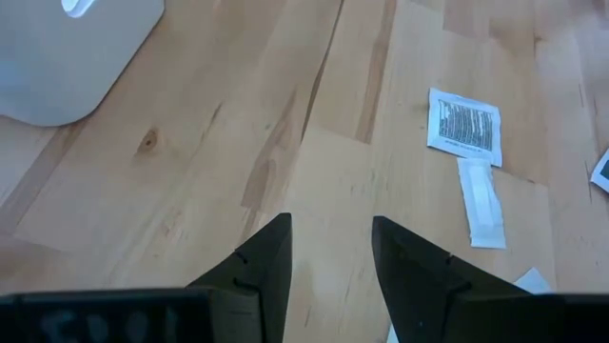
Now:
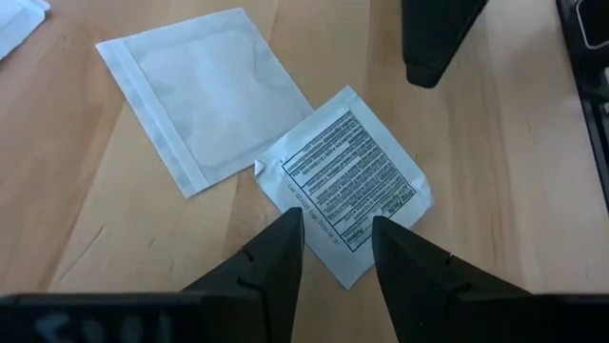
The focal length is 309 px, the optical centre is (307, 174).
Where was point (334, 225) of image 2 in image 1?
out of view
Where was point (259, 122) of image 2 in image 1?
out of view
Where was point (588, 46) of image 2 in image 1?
out of view
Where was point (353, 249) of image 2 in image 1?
out of view
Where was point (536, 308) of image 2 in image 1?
on the gripper
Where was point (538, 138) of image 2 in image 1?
out of view
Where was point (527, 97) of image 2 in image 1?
out of view
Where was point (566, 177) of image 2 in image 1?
out of view
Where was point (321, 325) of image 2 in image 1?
out of view
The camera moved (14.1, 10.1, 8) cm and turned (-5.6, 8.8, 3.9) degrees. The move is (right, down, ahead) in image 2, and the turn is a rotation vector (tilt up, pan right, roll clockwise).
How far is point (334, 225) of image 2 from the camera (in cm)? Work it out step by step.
In image 1: out of view, so can't triangulate
Depth ≈ 11.1 cm
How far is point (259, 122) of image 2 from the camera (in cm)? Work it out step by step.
In image 1: out of view, so can't triangulate
Depth ≈ 11.6 cm
